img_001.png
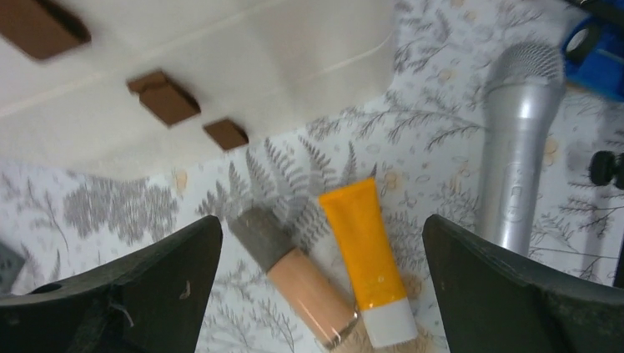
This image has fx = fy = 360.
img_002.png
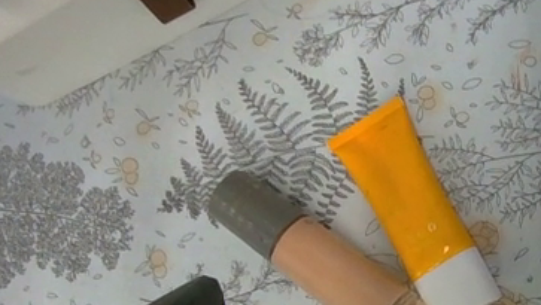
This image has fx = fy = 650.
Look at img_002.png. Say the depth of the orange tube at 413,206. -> roughly 30.7 centimeters
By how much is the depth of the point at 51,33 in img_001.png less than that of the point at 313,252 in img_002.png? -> 18.8 centimeters
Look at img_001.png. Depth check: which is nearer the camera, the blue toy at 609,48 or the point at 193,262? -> the point at 193,262
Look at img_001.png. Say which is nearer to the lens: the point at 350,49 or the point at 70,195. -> the point at 350,49
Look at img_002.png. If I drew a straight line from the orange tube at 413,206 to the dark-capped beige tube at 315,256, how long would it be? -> roughly 5.4 centimeters
